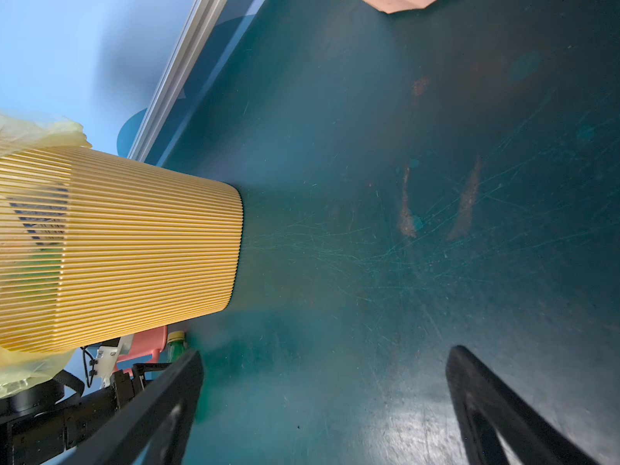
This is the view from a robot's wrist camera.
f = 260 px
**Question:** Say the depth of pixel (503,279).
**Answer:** Approximately 16.4 cm

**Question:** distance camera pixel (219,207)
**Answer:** Approximately 38.0 cm

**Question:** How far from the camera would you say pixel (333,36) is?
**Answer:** Approximately 28.2 cm

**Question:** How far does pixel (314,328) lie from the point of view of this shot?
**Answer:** Approximately 28.6 cm

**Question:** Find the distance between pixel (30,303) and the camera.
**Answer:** Approximately 25.6 cm

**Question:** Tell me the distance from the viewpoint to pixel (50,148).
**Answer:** Approximately 26.8 cm

